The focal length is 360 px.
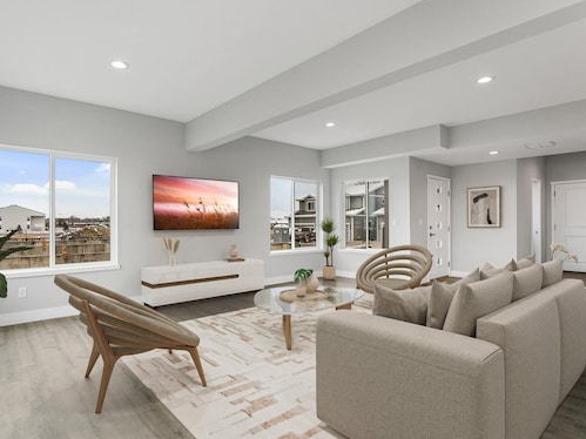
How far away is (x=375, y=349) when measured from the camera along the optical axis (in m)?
1.68

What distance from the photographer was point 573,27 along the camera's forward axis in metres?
3.01

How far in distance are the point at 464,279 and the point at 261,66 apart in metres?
2.63

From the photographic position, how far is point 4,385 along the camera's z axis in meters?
2.36

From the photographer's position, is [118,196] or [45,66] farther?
[118,196]

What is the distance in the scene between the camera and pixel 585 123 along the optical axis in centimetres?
472

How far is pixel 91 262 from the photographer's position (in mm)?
4504

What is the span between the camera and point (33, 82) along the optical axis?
12.1 feet

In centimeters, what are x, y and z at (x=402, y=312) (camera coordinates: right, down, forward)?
(56, 48, 188)

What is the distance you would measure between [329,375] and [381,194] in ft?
18.6

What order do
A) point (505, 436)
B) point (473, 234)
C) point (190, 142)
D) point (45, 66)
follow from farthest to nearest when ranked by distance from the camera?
point (473, 234)
point (190, 142)
point (45, 66)
point (505, 436)

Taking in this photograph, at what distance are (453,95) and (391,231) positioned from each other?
3.01 metres

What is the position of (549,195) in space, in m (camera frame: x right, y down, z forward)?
(5.65, -0.52, 8.47)

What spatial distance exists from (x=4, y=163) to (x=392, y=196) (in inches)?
237

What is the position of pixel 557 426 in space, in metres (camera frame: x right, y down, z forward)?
(1.46, 1.15, 2.08)

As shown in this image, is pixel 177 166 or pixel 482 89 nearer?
pixel 482 89

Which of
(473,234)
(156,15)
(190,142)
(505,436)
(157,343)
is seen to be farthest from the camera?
(473,234)

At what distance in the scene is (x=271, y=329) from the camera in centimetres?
373

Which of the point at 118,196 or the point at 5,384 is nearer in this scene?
the point at 5,384

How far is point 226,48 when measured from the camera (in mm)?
3140

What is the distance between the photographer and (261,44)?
3078mm

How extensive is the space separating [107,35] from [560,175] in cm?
915

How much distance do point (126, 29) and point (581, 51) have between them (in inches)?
154
